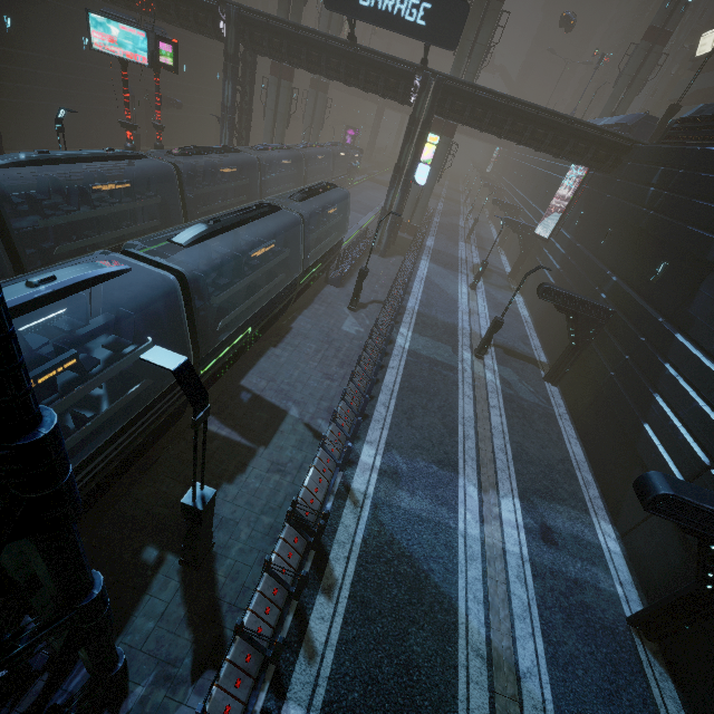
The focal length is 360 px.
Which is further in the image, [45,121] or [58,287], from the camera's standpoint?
[45,121]

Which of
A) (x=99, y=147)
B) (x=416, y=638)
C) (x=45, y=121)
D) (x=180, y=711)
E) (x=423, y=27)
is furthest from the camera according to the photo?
(x=99, y=147)

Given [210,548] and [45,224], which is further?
[45,224]

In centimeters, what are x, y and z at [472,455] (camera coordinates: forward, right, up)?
(1363, 441, -377)

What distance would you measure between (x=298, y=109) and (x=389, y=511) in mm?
74845

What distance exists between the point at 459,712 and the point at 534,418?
12.1m

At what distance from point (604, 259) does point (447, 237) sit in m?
22.8

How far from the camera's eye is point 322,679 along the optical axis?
7238 millimetres

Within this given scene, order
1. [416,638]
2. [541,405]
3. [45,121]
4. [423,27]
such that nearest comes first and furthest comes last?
1. [416,638]
2. [541,405]
3. [423,27]
4. [45,121]

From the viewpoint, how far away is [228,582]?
812 centimetres

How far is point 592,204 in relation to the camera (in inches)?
949

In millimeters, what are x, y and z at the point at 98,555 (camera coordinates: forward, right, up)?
(7867, -5691, -4364)

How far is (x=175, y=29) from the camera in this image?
34688mm

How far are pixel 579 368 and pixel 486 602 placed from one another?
13665mm

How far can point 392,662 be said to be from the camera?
779cm

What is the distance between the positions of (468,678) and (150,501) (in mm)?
8542

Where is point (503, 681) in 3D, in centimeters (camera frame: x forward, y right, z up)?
(806, 331, -732)

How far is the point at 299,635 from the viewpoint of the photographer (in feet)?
25.3

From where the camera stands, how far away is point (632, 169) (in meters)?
20.6

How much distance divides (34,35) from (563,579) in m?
42.3

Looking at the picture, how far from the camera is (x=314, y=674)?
7.27 metres

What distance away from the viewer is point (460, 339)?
2116 centimetres

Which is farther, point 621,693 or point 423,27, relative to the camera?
point 423,27
